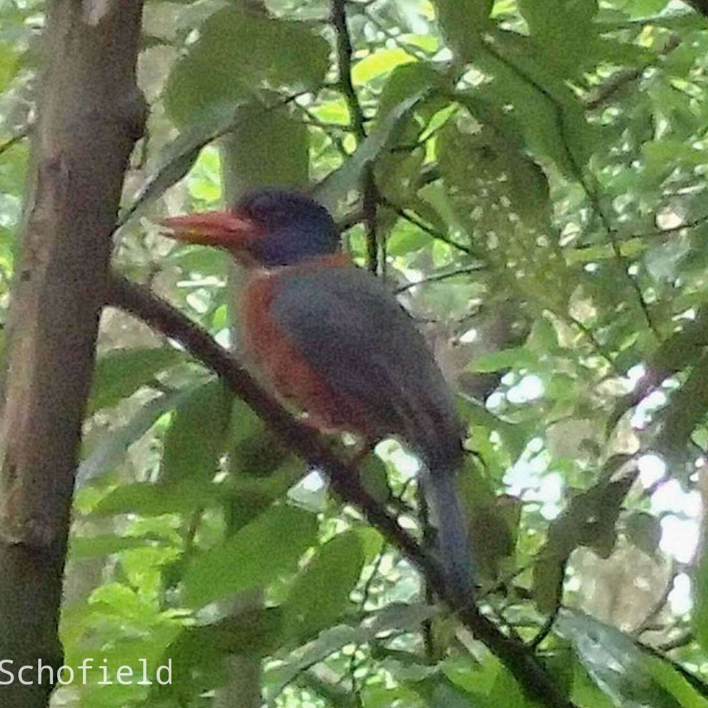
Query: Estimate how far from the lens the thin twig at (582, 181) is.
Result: Around 1.43 m
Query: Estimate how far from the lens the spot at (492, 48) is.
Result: Around 1.45 m
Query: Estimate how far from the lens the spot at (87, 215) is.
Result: Around 1.13 m
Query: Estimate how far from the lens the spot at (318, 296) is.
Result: Around 1.90 m
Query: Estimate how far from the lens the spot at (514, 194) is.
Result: Around 1.48 m
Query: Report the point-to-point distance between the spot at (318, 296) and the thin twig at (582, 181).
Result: Around 0.50 m
